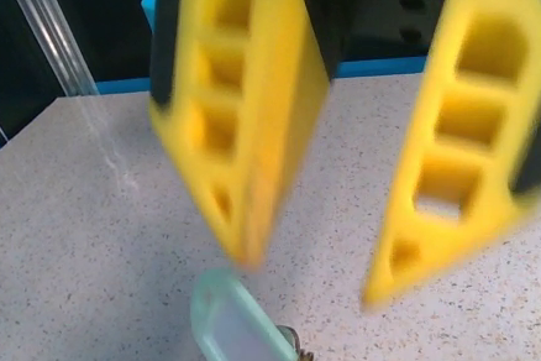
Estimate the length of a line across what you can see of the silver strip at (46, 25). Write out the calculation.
Actual size ≈ 5.1 cm
Opposite edges: (33, 32), (63, 17)
Size in pixels = √((63 − 33)² + (32 − 17)²) = 34 px
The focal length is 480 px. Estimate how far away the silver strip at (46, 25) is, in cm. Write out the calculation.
Depth = focal length × actual size ÷ size in pixels = 480 × 5.1 ÷ 34 = 72.0 cm
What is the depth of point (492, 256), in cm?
36.5
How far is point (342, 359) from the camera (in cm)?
32.7
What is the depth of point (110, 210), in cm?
51.0
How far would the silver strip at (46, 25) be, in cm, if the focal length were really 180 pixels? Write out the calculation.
Depth = focal length × actual size ÷ size in pixels = 180 × 5.1 ÷ 34 = 27.0 cm
